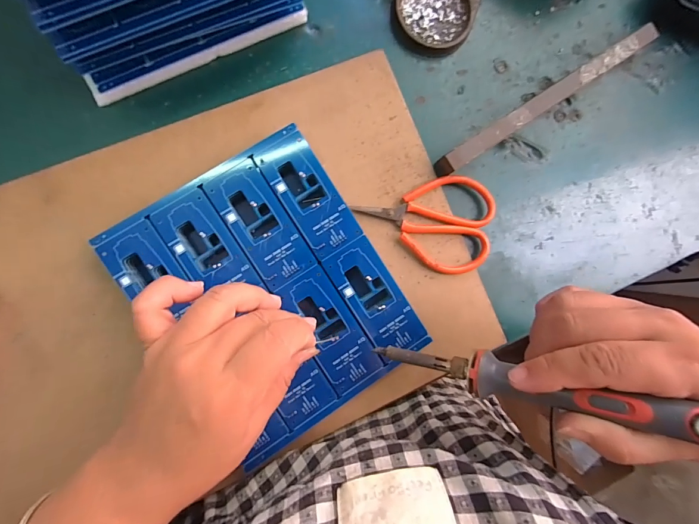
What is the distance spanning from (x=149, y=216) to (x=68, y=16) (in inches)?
4.58

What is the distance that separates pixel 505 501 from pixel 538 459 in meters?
0.063

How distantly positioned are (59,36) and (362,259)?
225 mm

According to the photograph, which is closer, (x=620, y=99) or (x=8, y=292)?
(x=8, y=292)

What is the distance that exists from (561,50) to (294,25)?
0.230m

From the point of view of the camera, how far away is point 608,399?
0.162 meters

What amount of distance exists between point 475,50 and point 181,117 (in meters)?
0.245

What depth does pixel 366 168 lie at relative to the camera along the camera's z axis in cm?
27.5

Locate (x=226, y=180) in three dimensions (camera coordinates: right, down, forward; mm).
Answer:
(-87, -58, 242)

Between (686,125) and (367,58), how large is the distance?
0.301 m

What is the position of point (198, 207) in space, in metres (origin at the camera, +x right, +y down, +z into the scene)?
(-0.106, -0.038, 0.239)

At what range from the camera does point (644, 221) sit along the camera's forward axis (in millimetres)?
307

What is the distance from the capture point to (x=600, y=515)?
0.588 ft

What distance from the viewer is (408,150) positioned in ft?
0.917

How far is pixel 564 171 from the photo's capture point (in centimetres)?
29.9

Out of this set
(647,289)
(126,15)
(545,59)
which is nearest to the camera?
(126,15)

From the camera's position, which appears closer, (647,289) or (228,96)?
(228,96)

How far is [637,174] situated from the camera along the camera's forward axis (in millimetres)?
307

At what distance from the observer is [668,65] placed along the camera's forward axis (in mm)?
309

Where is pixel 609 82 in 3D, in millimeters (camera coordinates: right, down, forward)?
(230, -159, 303)

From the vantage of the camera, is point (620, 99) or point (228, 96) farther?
point (620, 99)

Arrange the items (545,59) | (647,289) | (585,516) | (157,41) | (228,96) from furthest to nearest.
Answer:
(647,289) → (545,59) → (228,96) → (157,41) → (585,516)

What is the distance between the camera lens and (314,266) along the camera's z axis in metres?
0.249
